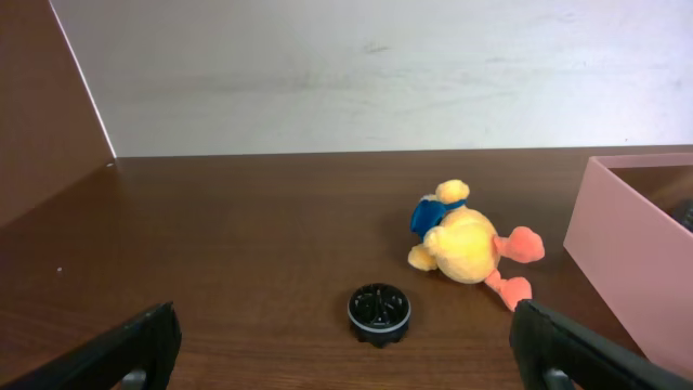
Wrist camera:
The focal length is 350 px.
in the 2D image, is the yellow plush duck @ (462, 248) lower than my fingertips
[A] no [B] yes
[A]
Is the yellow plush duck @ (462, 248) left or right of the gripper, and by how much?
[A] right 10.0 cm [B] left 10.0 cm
[A]
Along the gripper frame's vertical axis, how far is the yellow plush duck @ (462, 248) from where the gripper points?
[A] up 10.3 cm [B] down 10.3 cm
[B]
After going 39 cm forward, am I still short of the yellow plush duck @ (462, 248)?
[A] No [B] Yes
[A]
